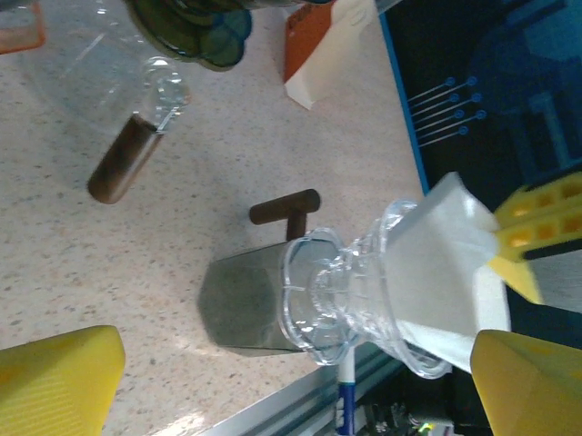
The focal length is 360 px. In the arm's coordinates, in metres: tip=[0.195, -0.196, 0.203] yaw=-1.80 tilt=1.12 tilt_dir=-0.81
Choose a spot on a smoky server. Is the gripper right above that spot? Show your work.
Smoky server: at (245, 304)
Going straight down, the gripper lands at: (59, 350)
Offset right in the image ≈ 0.098 m
Offset up in the image ≈ 0.034 m
Image right, in the arm's axes = (cos(yaw), sin(yaw)) = (cos(-1.80), sin(-1.80)) = (-0.227, -0.974)
Image up, in the arm's axes = (-sin(yaw), cos(yaw)) = (0.974, -0.227)
Move = offset right × image right + offset up × image up = 0.098 × (-0.227, -0.974) + 0.034 × (0.974, -0.227) = (0.011, -0.103) m
Goal = tip + move = (0.195, -0.196) + (0.011, -0.103) = (0.206, -0.299) m
Distance to move = √(0.011² + (-0.103)²) = 0.104 m
Lined up (within 0.02 m)? 0.104 ≥ 0.02, so no
